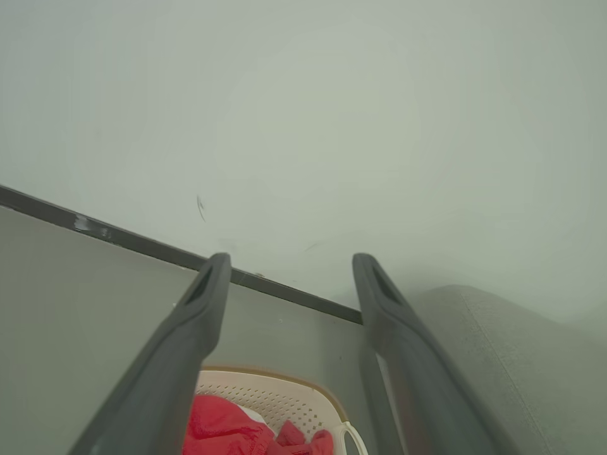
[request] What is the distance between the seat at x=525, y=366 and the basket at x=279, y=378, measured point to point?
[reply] 38.3 centimetres
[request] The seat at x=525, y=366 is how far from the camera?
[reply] 48.1 centimetres
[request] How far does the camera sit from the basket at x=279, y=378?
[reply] 45.4 centimetres
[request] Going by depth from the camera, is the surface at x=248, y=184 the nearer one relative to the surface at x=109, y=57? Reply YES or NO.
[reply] NO
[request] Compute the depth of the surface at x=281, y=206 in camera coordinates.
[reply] 61.2 centimetres
